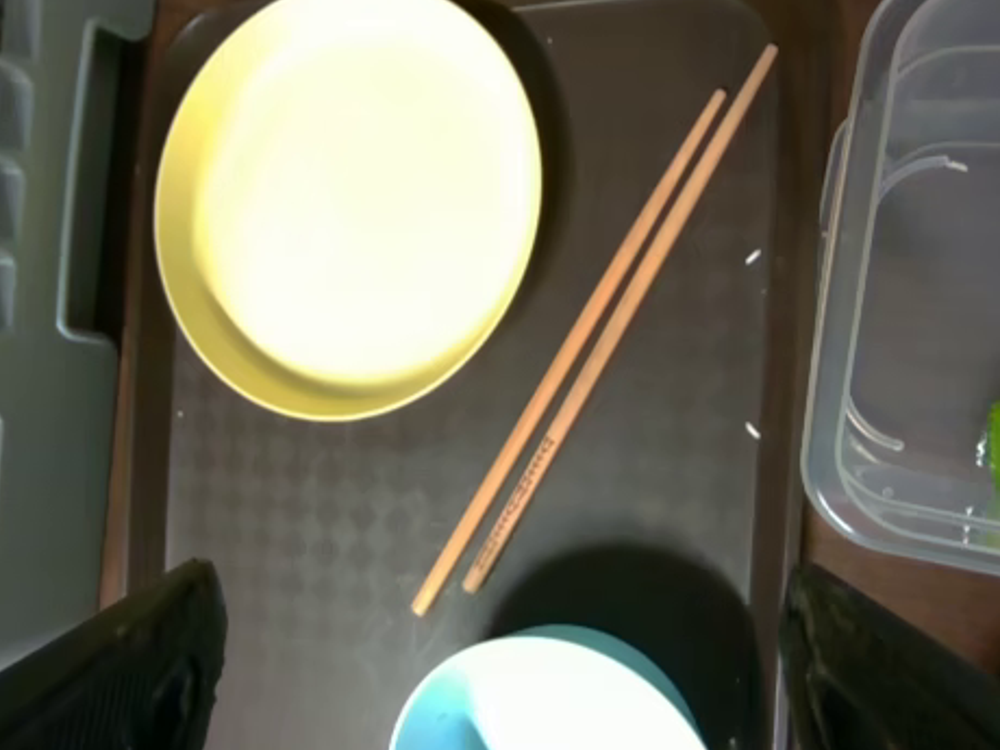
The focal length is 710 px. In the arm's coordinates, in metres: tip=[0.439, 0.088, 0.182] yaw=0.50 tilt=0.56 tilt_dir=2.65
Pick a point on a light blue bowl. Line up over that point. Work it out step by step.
Light blue bowl: pixel (479, 714)
Spot straight below the gripper: (650, 472)
Gap right in the image ≈ -0.068 m
Gap up in the image ≈ -0.101 m
Image right, in the arm's axes = (cos(yaw), sin(yaw)) = (cos(0.50), sin(0.50)) = (0.878, 0.479)
Image up, in the arm's axes = (-sin(yaw), cos(yaw)) = (-0.479, 0.878)
Move = gap right × image right + gap up × image up = -0.068 × (0.878, 0.479) + (-0.101) × (-0.479, 0.878) = (-0.011, -0.121) m
Goal = tip + move = (0.439, 0.088) + (-0.011, -0.121) = (0.428, -0.033) m
Distance to move = √((-0.011)² + (-0.121)²) = 0.121 m
Already lined up (within 0.02 m)? 0.121 ≥ 0.02, so no
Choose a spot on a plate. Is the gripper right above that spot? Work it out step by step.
Plate: pixel (353, 172)
Spot straight below the gripper: (650, 472)
Gap right in the image ≈ -0.130 m
Gap up in the image ≈ 0.127 m
Image right, in the arm's axes = (cos(yaw), sin(yaw)) = (cos(0.50), sin(0.50)) = (0.878, 0.479)
Image up, in the arm's axes = (-sin(yaw), cos(yaw)) = (-0.479, 0.878)
Move = gap right × image right + gap up × image up = -0.130 × (0.878, 0.479) + 0.127 × (-0.479, 0.878) = (-0.175, 0.049) m
Goal = tip + move = (0.439, 0.088) + (-0.175, 0.049) = (0.264, 0.137) m
Distance to move = √((-0.175)² + 0.049²) = 0.182 m
Lined up (within 0.02 m)? 0.182 ≥ 0.02, so no
